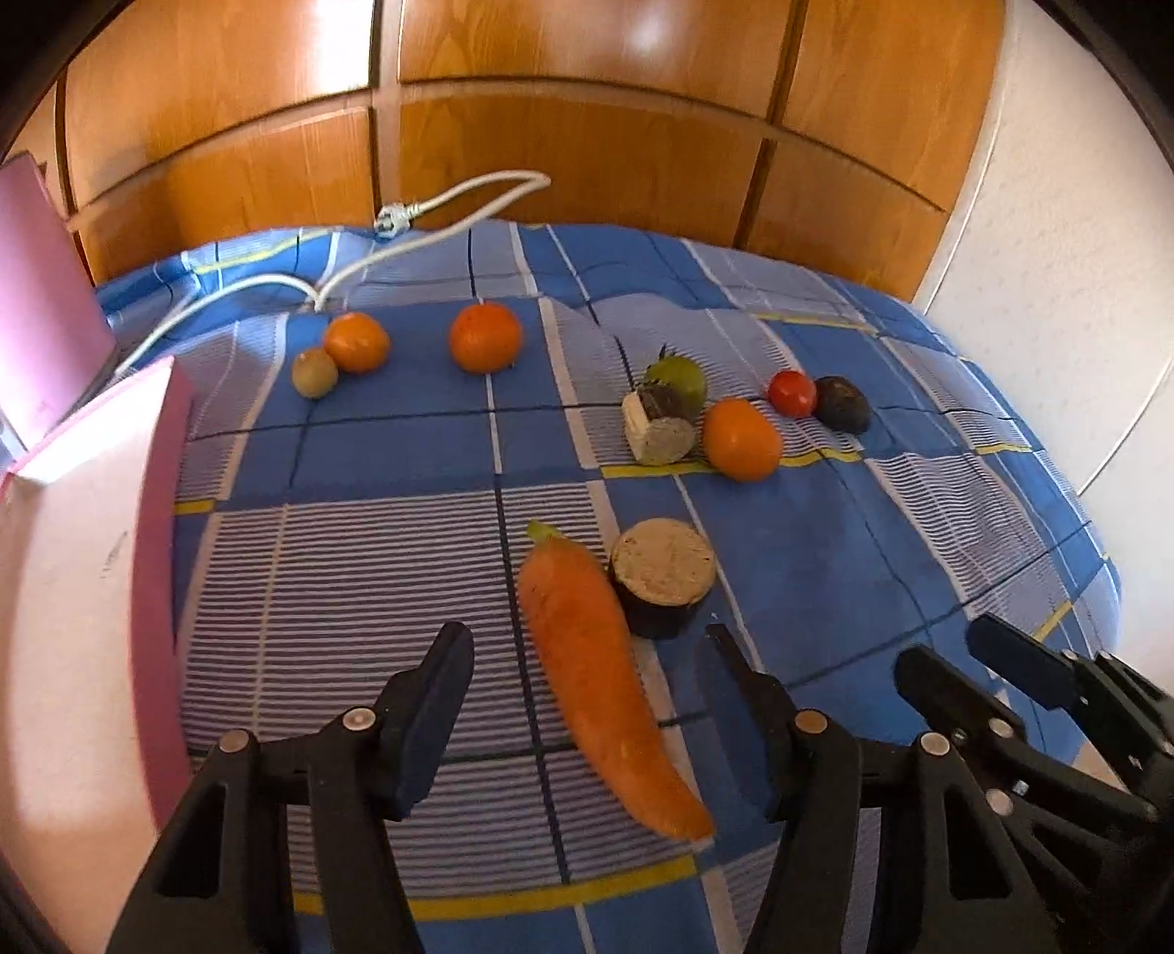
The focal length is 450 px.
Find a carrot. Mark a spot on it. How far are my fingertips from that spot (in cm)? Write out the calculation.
Where the fingertips would meet: pixel (582, 628), depth ≈ 13.1 cm
Carrot: pixel (569, 601), depth ≈ 12.8 cm
Forward = object depth - fingertip depth = 12.8 - 13.1 = -0.3 cm
Right of the fingertips ≈ -0.4 cm
Down from the fingertips ≈ -0.9 cm
Total distance = sqrt(forward^2 + right^2 + down^2) = sqrt((-0.3)^2 + (-0.4)^2 + (-0.9)^2) = 1.0 cm
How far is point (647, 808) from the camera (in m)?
0.10
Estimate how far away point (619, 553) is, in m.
0.14
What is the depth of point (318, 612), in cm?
13.6
